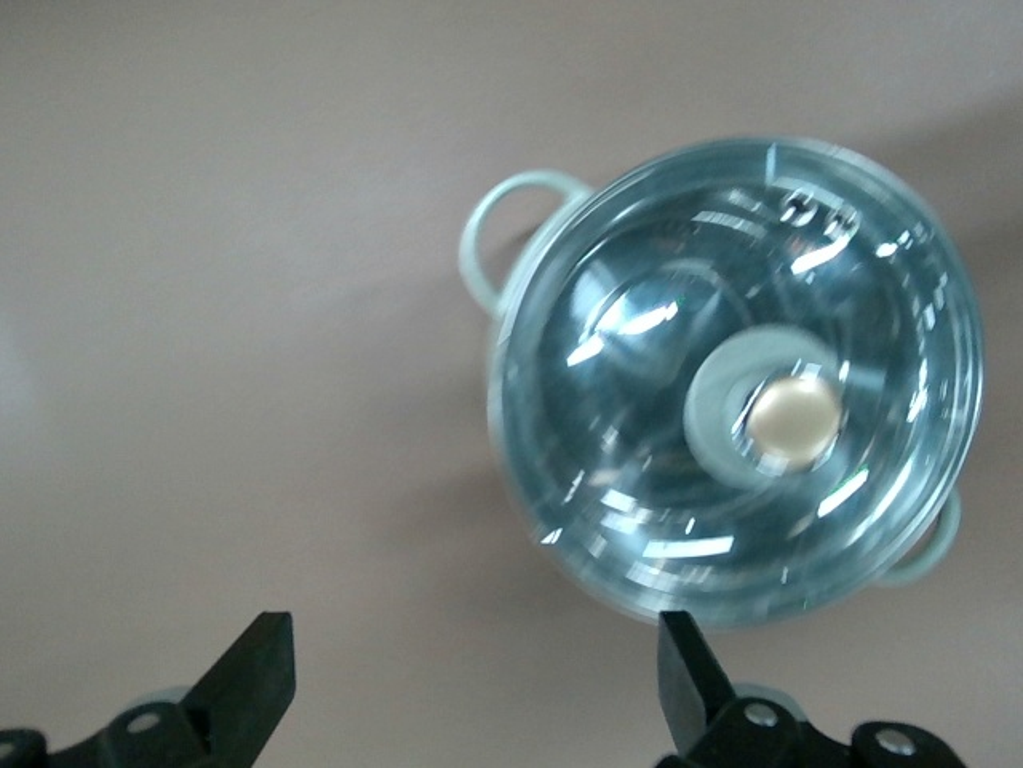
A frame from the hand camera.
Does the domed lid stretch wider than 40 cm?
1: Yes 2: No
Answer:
2
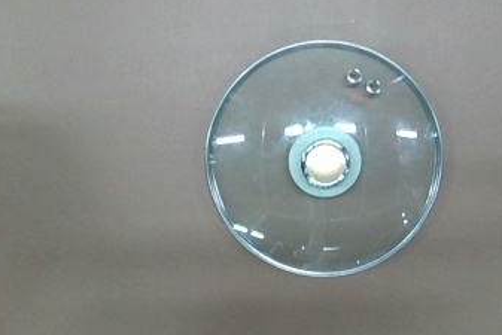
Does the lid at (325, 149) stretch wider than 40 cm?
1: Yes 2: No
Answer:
2
